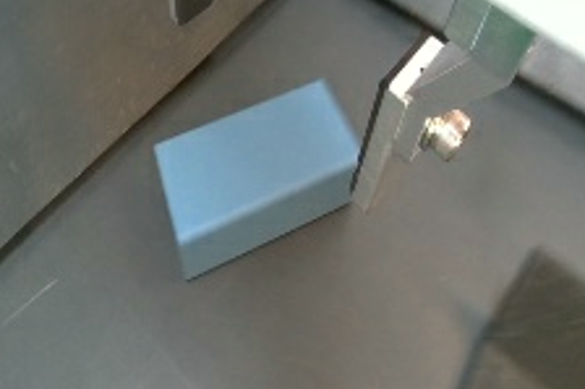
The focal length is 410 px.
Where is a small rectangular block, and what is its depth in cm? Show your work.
Position in the image: (244, 181)
Edges: (170, 212), (354, 139)
Apparent size = sqrt((354 - 170)^2 + (212 - 139)^2) = 198 px
Physical size: about 10.0 cm
Distance = focal length * physical size / apparent size = 410 * 10.0 / 198 = 20.7 cm
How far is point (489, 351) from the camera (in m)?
0.19
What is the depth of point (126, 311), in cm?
20.6
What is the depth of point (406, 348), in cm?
19.7
